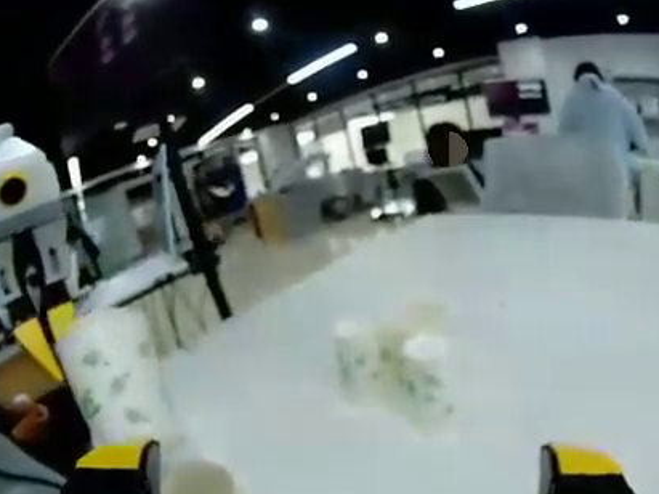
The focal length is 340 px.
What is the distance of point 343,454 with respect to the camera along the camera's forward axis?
11.20 inches

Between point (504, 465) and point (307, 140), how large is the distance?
19.608 ft

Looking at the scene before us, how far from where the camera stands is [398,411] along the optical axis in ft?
1.07

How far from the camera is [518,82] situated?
236.2cm

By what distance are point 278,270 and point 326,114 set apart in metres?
3.16

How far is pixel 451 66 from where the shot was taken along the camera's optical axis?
15.819 feet

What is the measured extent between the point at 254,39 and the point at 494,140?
3.63 m

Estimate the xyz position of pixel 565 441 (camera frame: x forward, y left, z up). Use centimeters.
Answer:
(21.2, -21.1, -16.6)

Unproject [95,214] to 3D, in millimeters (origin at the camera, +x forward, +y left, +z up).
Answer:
(4841, 4006, 716)

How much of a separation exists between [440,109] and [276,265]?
143.89 inches

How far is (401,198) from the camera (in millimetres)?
5244

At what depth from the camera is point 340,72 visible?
211.79 inches

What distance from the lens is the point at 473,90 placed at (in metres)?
4.73

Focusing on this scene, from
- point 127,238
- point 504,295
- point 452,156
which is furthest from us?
point 127,238

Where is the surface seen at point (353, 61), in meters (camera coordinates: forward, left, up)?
(4.862, -0.339, 2.982)

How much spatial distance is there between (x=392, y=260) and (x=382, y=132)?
4291 millimetres

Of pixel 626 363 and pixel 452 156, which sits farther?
pixel 452 156

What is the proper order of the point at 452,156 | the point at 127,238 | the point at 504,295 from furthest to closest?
the point at 127,238 → the point at 452,156 → the point at 504,295

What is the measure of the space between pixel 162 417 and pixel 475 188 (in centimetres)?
203.3

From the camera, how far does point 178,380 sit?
502 millimetres

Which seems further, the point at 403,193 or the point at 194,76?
the point at 403,193

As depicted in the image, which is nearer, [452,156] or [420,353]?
[420,353]

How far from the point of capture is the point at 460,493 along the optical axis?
0.20 metres
